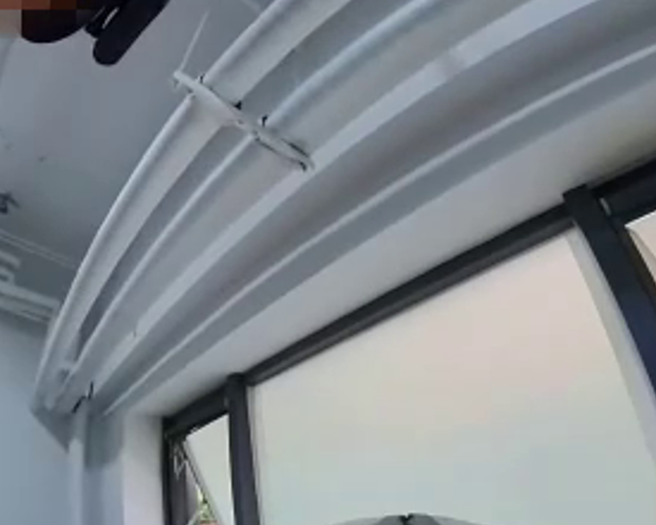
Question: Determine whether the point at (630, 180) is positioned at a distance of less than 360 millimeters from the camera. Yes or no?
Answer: No

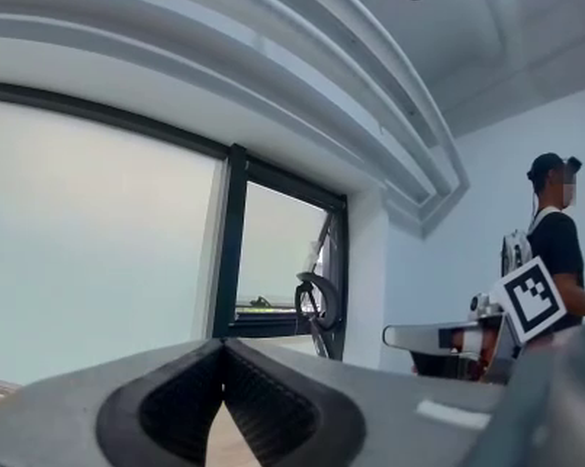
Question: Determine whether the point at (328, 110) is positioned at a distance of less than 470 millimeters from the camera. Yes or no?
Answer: No

